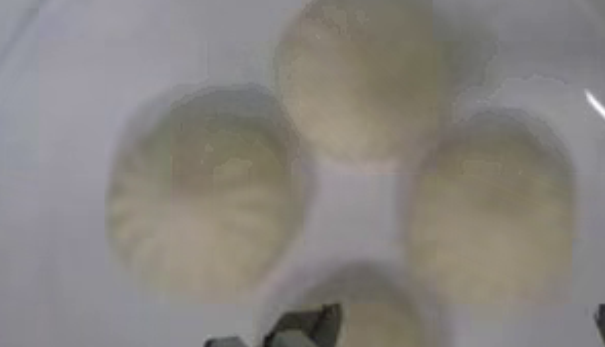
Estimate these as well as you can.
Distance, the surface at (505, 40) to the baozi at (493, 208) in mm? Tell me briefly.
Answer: Taking depth into account, the surface at (505, 40) and the baozi at (493, 208) are 77 millimetres apart.
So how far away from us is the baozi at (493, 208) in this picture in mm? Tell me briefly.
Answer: Along the camera's viewing axis, the baozi at (493, 208) is 296 millimetres out.
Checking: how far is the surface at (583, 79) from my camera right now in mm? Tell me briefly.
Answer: The surface at (583, 79) has a depth from the camera of 287 millimetres.
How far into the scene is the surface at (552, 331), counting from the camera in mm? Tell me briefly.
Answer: The depth of the surface at (552, 331) is 289 millimetres.
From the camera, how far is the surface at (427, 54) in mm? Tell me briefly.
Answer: The depth of the surface at (427, 54) is 301 millimetres.
